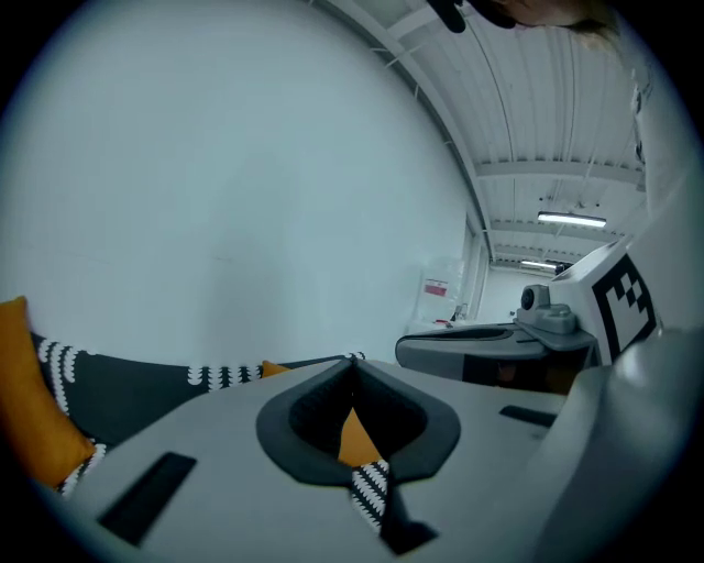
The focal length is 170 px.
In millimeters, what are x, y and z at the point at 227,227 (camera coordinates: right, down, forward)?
(-401, -170, 447)

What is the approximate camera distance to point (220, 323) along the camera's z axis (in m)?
0.466

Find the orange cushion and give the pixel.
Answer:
(356,440)

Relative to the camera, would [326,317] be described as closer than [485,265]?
Yes

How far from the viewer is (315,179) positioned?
62.0cm

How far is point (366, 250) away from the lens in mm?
870

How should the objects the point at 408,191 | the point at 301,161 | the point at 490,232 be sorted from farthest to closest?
the point at 490,232, the point at 408,191, the point at 301,161

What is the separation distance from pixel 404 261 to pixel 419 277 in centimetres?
29.0

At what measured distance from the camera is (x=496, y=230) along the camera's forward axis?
2995 mm

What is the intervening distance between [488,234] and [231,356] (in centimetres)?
487.9

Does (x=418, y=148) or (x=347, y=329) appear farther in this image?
(x=418, y=148)

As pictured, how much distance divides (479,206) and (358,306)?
322.2cm

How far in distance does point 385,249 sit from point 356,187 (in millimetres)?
385

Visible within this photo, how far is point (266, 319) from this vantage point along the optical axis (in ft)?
1.889

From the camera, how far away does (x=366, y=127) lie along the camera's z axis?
73.8cm

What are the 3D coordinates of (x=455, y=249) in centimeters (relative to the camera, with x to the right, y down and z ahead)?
(130.8, -39.2, 188.9)

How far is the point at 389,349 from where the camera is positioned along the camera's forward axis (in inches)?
45.94

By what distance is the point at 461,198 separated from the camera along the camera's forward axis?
189.8cm
